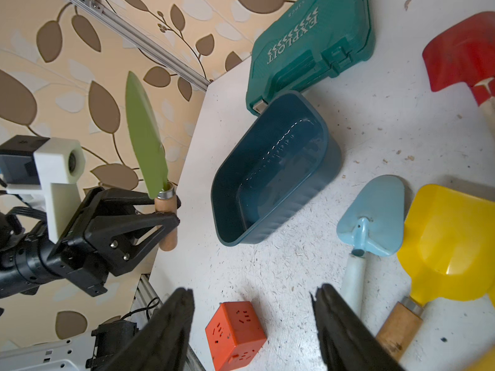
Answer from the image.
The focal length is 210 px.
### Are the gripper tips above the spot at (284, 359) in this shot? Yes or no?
yes

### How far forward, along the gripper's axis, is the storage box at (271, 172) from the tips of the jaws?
11.8 inches

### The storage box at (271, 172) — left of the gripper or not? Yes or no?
no

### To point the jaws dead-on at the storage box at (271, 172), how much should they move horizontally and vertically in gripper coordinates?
right by 1.6 inches / down by 3.0 inches

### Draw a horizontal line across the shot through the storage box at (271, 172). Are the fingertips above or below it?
below

